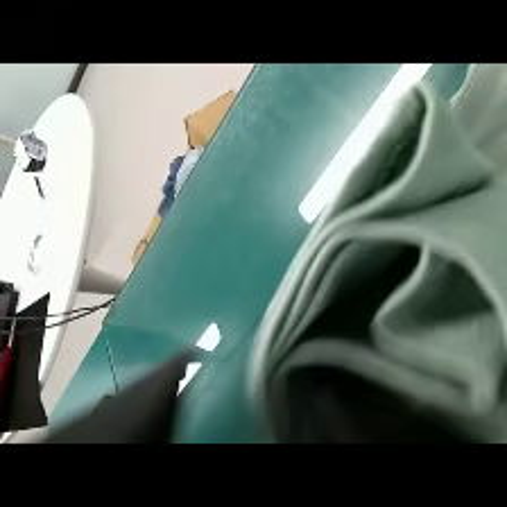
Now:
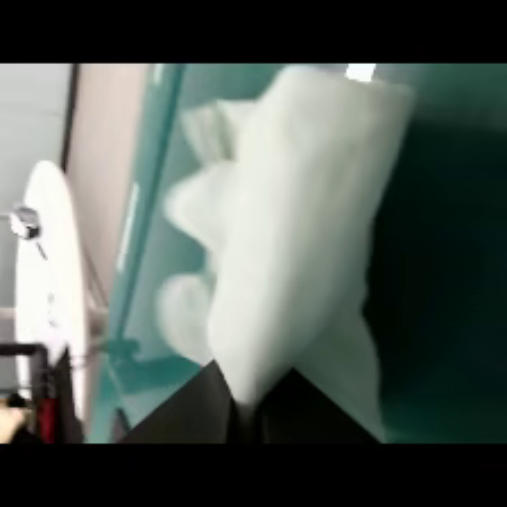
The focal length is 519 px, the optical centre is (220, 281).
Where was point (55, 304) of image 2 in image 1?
[40, 247]
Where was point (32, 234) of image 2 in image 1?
[35, 167]
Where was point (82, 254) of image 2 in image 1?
[91, 204]
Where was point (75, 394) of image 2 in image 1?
[44, 353]
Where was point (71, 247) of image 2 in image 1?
[79, 193]
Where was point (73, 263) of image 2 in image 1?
[77, 211]
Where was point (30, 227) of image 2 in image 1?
[34, 159]
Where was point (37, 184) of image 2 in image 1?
[53, 112]
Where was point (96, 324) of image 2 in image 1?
[86, 285]
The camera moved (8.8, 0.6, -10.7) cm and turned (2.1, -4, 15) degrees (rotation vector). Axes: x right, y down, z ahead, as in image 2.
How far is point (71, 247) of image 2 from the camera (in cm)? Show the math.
Match in image 1: (79, 193)
Lens distortion: small
Corrected for the turn = (79, 193) rotated by (-2.1, 4, -15) degrees = (102, 248)
Parallax in x = 102 − 71 = 31 px
Pixels from centre = 102 − 220 = -118 px
Depth = (focal length × move right − pixels from centre × move ahead) / parallax = (519 × 8.8 − (-118) × (-10.7)) / 31 = (4567.2 − 1262.6) / 31 = 3304.6 / 31 = 106.6 cm
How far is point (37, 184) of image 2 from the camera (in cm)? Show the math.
Match in image 1: (53, 112)
Lens distortion: small
Corrected for the turn = (53, 112) rotated by (-2.1, 4, -15) degrees = (59, 179)
Parallax in x = 59 − 37 = 22 px
Pixels from centre = 59 − 220 = -161 px
Depth = (focal length × move right − pixels from centre × move ahead) / parallax = (519 × 8.8 − (-161) × (-10.7)) / 22 = (4567.2 − 1722.7) / 22 = 2844.5 / 22 = 129.3 cm
